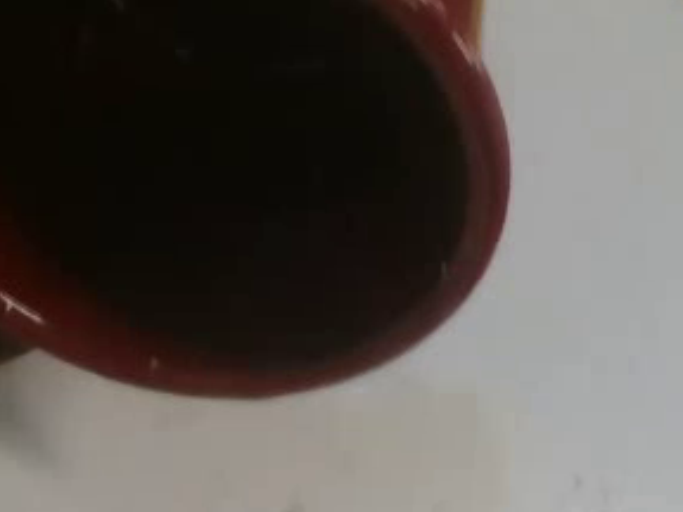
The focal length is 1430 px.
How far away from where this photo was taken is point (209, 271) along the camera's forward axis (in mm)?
268

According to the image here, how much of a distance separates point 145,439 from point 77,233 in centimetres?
5.4

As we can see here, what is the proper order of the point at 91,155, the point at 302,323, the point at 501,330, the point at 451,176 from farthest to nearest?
the point at 501,330 → the point at 91,155 → the point at 302,323 → the point at 451,176

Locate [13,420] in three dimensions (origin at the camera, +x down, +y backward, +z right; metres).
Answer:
(0.033, -0.279, -0.065)

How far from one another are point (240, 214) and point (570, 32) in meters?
0.223

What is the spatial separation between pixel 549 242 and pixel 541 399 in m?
0.053

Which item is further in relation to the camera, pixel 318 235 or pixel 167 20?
pixel 167 20

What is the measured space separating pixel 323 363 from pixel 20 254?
57 millimetres

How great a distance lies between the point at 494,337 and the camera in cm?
37.8

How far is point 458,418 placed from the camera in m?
0.356

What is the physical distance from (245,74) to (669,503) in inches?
6.85

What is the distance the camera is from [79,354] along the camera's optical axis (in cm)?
24.5

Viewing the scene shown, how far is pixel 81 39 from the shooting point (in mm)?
289

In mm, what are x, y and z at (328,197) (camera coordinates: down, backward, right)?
(-11, -271, -2)

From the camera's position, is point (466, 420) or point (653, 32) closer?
point (466, 420)

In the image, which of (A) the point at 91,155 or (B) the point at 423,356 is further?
(B) the point at 423,356

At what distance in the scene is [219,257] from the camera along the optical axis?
0.270 meters

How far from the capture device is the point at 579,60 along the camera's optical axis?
0.467m

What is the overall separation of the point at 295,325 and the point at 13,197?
0.183 ft

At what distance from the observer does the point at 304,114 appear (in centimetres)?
28.9

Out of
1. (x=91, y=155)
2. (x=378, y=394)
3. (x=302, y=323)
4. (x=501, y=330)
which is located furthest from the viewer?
(x=501, y=330)

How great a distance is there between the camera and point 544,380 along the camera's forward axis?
382 millimetres

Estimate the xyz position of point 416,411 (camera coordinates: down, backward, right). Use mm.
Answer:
(38, -348, 18)
